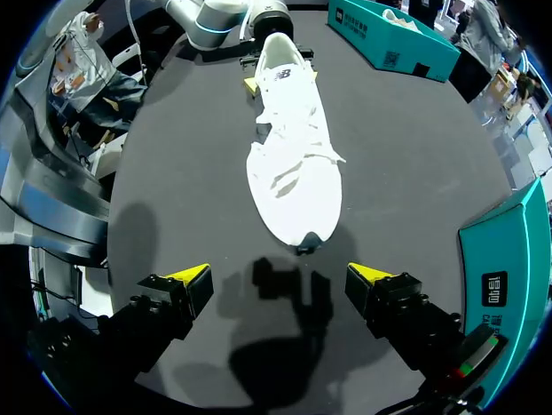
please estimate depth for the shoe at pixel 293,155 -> ~17.6 centimeters.
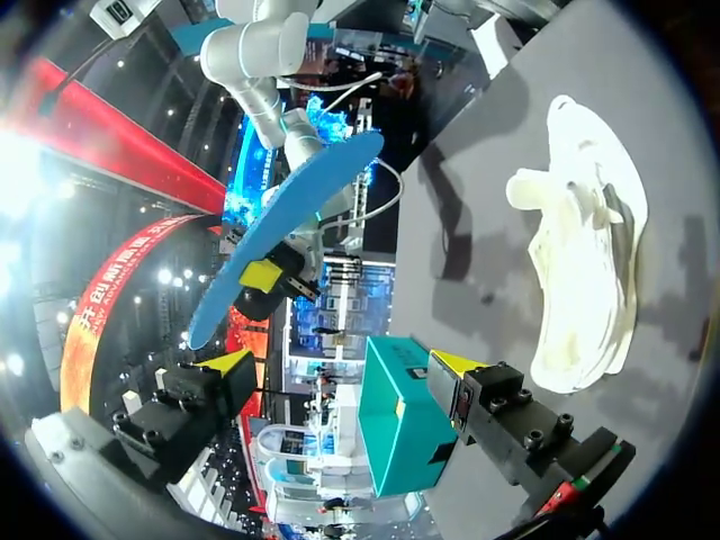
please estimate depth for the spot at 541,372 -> ~12.9 centimeters.
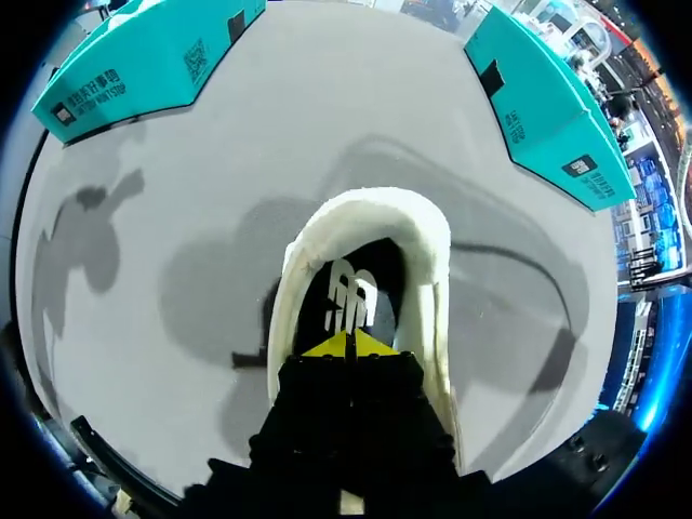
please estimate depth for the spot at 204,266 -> ~15.5 centimeters.
